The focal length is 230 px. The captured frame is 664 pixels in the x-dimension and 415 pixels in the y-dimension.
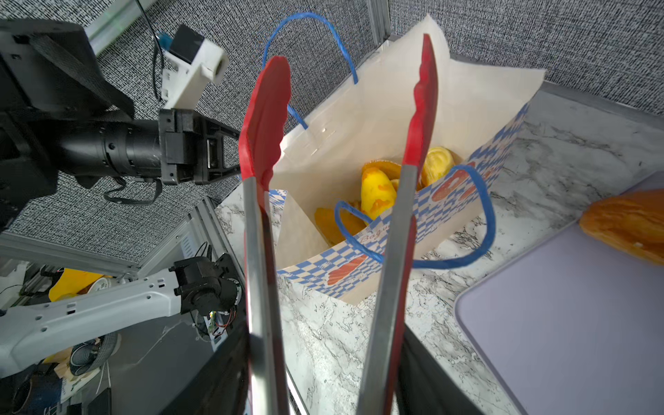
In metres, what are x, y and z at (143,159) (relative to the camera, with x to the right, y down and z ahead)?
(-0.179, -0.039, 0.231)

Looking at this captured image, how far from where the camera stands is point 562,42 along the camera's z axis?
1.412 ft

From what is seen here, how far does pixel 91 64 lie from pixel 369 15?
2.469ft

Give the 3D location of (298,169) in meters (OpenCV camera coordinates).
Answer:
(-0.033, -0.040, 0.305)

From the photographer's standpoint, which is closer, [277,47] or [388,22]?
[277,47]

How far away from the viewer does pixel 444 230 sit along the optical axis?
14.69 inches

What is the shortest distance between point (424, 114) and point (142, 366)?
2.509ft

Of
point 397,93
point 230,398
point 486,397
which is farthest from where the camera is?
point 486,397

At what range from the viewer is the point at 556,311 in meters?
0.323

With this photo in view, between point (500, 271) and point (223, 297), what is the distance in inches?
20.00

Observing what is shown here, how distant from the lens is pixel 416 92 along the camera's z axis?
4.17 inches

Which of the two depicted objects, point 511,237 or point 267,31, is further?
point 267,31

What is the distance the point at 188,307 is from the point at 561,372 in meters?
0.565

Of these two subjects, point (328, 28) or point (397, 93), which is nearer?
point (397, 93)

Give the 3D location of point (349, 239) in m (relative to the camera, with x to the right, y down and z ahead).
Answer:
(0.022, 0.030, 0.199)

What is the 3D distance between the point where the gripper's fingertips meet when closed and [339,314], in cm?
37.0

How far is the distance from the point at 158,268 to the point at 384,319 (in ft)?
2.650

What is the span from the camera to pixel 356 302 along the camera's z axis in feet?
1.360

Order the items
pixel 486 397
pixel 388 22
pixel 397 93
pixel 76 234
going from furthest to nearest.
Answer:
1. pixel 388 22
2. pixel 76 234
3. pixel 486 397
4. pixel 397 93

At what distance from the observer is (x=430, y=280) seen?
40.0cm

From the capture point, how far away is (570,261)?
1.112ft

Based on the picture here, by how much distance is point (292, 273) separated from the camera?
21.5 cm

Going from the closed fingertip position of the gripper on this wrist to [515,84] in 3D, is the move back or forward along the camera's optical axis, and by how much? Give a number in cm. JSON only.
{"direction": "forward", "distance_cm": 10.4}

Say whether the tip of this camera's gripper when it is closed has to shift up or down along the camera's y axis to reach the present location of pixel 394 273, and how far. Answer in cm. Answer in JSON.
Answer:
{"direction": "up", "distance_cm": 2.9}

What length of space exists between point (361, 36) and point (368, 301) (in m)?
0.740

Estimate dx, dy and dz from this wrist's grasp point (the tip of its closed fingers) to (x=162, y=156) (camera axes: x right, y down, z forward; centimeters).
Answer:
(-14.9, -9.0, 12.0)

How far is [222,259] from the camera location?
59.3 cm
